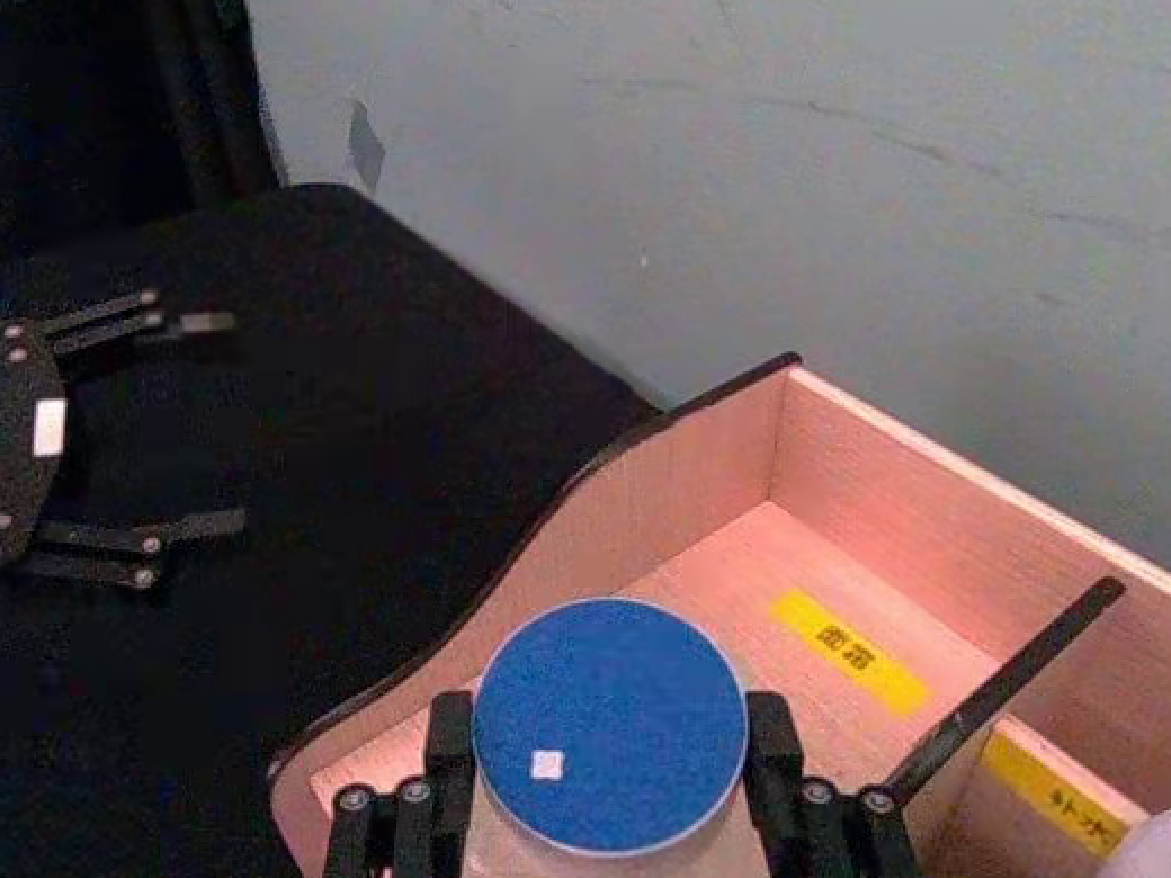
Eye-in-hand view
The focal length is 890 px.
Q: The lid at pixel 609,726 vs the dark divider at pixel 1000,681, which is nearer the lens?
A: The lid is closest.
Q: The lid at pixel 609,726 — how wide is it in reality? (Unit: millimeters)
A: I'd put it at 45 mm.
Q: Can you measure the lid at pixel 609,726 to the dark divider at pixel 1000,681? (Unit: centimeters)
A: Looks like 9 cm.
